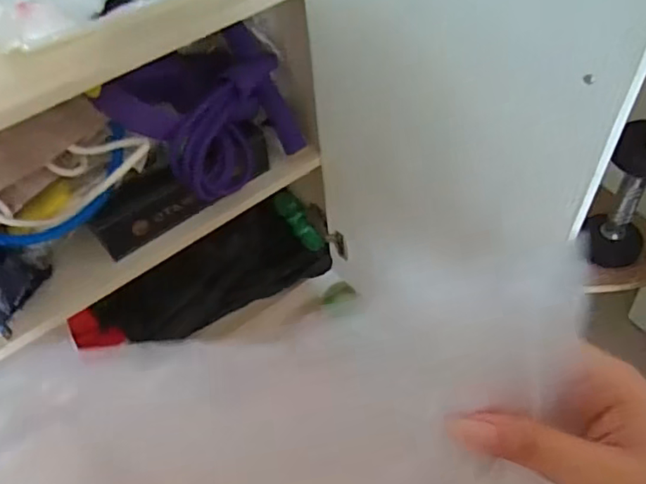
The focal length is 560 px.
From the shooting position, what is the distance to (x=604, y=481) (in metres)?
0.235

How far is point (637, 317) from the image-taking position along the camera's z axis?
1.004 meters

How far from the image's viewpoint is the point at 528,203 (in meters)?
0.539

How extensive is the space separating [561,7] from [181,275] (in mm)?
689

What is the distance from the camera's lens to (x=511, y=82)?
478mm

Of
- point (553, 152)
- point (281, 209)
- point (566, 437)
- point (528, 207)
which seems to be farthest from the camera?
point (281, 209)

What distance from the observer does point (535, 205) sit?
53.3cm

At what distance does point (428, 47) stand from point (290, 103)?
280 millimetres

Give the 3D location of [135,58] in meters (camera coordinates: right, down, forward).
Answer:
(-0.184, -0.180, 0.548)

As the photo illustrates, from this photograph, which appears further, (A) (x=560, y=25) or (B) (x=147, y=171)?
(B) (x=147, y=171)

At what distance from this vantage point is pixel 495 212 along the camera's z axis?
58.5 centimetres

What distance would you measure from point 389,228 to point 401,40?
0.263m

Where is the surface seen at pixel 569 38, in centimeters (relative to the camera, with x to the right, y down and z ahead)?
(18.1, -15.0, 41.1)

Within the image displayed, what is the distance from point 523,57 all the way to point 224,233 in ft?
1.986

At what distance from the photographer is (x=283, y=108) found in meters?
0.763

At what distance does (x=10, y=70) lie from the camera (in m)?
0.515

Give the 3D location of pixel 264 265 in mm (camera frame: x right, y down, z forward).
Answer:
(-101, 41, 962)

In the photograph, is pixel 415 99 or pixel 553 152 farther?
pixel 415 99

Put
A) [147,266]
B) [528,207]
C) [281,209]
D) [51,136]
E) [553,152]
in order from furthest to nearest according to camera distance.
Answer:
[281,209] > [147,266] > [51,136] > [528,207] > [553,152]

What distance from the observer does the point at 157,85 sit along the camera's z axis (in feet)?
2.280

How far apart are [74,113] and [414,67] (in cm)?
38.6

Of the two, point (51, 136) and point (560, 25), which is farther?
point (51, 136)

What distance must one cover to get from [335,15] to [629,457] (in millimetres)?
503
